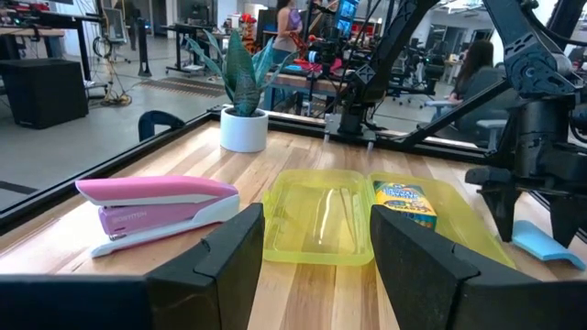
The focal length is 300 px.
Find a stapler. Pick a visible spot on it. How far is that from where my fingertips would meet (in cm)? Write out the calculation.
Where the fingertips would meet: at (323, 219), depth ~ 11.0 cm
Stapler: at (157, 211), depth ~ 32.3 cm
Forward = object depth - fingertip depth = 32.3 - 11.0 = 21.3 cm
Right of the fingertips ~ -16.1 cm
Down from the fingertips ~ 2.8 cm
Distance = sqrt(forward**2 + right**2 + down**2) = sqrt(21.3**2 + (-16.1)**2 + 2.8**2) = 26.8 cm
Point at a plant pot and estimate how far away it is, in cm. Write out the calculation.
Location: (244, 128)
Opposite edges: (220, 127), (267, 132)
Apparent size = sqrt((267 - 220)**2 + (132 - 127)**2) = 47 px
Actual size ~ 9.7 cm
Depth = focal length * actual size / apparent size = 300 * 9.7 / 47 = 61.9 cm
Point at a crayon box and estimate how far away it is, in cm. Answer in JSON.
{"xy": [403, 202], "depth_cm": 39.5}
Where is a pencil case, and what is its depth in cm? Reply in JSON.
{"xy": [320, 215], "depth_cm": 42.2}
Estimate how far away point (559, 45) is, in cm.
41.6
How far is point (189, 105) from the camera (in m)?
3.814
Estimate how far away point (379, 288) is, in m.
0.309
